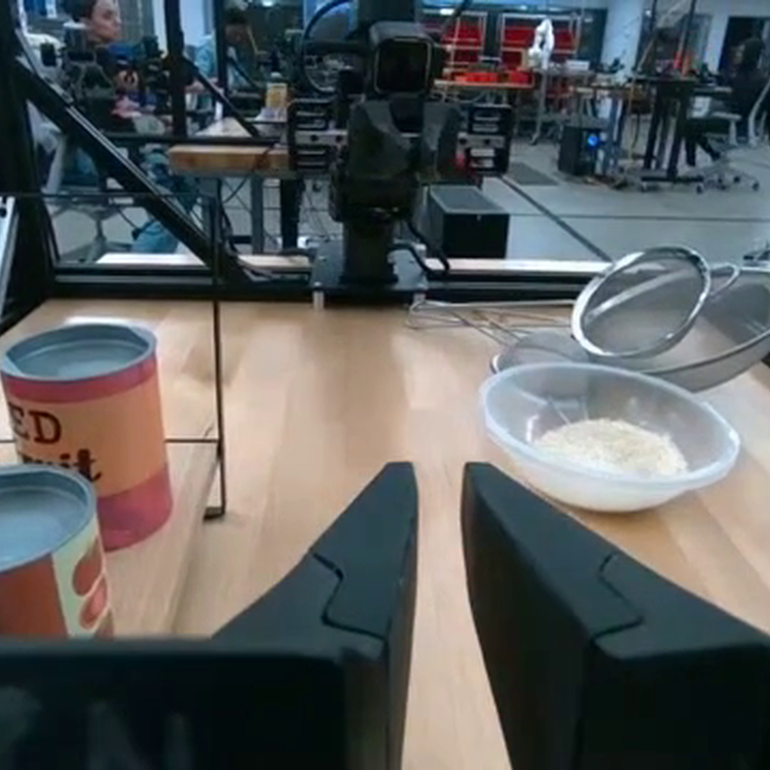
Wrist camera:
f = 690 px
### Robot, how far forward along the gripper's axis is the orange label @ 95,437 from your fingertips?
0.158 meters

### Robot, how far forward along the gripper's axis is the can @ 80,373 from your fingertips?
0.179 meters

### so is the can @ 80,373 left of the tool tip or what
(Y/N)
Y

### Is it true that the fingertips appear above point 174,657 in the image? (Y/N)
Y

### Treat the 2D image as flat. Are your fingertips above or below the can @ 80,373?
below

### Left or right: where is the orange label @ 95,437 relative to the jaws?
left

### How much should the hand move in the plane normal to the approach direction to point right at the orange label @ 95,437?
0.126 meters to the left, 0.063 meters down

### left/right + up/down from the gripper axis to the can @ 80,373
0.138 meters to the left, 0.043 meters down

